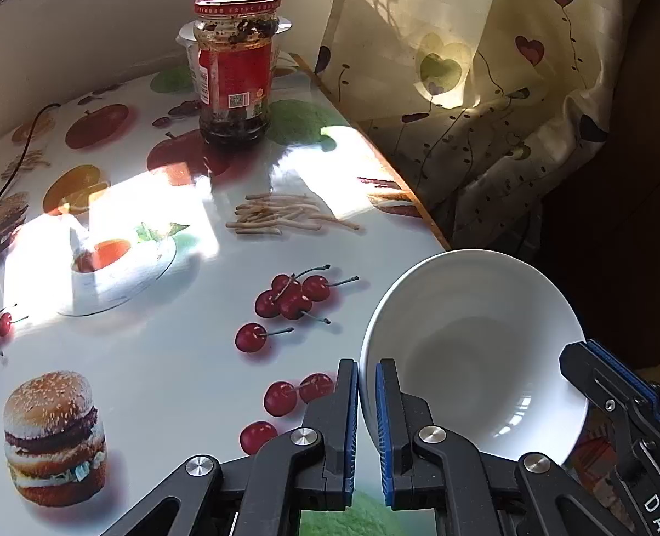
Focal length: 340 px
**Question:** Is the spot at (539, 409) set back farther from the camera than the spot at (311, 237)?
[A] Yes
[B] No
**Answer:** B

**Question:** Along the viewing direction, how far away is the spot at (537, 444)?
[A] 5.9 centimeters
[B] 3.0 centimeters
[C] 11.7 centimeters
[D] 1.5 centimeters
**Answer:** C

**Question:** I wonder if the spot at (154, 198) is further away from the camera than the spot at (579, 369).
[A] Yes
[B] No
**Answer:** A

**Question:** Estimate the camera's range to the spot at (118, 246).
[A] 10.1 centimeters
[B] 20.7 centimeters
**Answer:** B

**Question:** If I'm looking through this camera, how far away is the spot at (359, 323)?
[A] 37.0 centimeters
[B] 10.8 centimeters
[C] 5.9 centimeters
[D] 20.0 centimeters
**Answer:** D

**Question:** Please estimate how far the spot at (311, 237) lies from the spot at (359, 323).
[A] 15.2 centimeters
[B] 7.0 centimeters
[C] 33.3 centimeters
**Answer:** B

